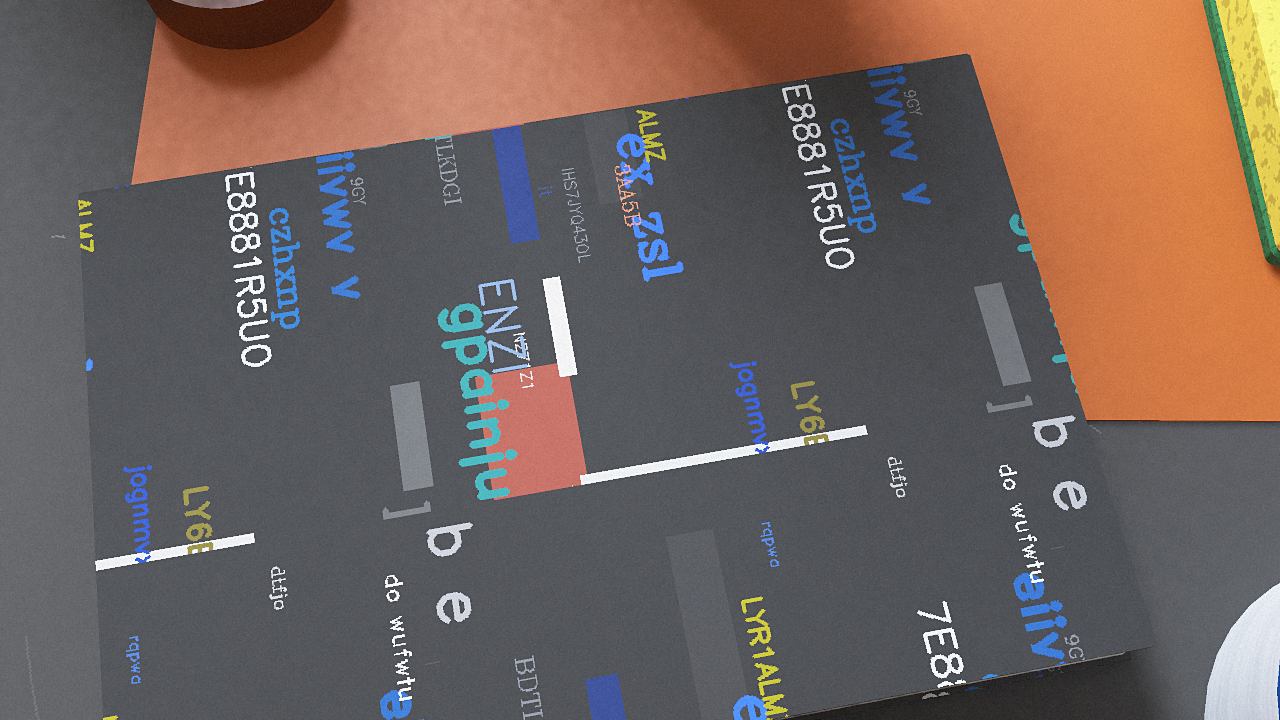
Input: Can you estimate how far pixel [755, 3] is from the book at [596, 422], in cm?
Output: 13.9
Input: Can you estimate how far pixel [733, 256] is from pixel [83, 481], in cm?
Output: 16.9
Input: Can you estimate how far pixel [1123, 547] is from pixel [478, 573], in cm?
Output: 14.7
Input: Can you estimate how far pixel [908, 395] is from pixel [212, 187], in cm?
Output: 17.9
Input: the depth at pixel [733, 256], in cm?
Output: 35.1
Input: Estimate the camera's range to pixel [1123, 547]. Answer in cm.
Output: 32.5
